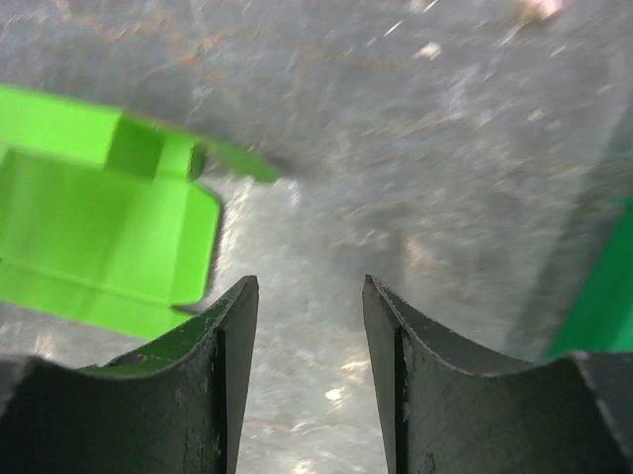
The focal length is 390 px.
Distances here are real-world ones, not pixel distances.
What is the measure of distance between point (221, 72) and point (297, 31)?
0.159 feet

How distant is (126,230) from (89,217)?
0.03m

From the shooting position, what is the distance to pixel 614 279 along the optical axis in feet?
0.59

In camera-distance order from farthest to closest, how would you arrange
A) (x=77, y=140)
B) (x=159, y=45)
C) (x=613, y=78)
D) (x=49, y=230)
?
1. (x=49, y=230)
2. (x=159, y=45)
3. (x=613, y=78)
4. (x=77, y=140)

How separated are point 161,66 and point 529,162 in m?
0.21

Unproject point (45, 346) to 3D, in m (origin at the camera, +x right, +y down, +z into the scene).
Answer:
(-0.181, 0.073, 0.257)

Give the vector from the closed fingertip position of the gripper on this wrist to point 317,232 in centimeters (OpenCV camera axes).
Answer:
(0.4, -2.1, 7.4)

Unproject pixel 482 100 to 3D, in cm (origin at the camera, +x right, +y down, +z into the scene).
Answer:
(8.8, -7.3, 20.2)

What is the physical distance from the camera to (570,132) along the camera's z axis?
7.83 inches

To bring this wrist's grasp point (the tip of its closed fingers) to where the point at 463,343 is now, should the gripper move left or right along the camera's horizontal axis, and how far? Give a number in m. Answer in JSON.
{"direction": "right", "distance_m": 0.035}

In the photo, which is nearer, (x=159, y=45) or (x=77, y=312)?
(x=159, y=45)

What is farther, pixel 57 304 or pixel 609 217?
pixel 57 304

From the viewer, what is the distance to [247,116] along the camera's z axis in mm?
220

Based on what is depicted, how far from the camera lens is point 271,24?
0.21 m

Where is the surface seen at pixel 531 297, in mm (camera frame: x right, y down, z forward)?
(120, 33, 212)

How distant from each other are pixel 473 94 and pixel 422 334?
0.527ft

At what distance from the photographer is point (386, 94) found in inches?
8.20

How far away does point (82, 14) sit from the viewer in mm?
225

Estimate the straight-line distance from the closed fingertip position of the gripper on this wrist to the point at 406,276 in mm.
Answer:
89

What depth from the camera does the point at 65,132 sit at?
0.15 metres

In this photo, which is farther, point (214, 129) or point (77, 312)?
point (77, 312)

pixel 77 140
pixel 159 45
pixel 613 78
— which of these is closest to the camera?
pixel 77 140

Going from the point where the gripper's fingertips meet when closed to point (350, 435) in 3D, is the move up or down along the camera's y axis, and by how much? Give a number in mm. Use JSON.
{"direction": "down", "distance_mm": 104}

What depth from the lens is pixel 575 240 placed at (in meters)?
0.20

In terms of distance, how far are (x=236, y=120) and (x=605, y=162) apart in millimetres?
199

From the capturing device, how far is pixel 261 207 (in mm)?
226

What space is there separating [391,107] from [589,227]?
0.406ft
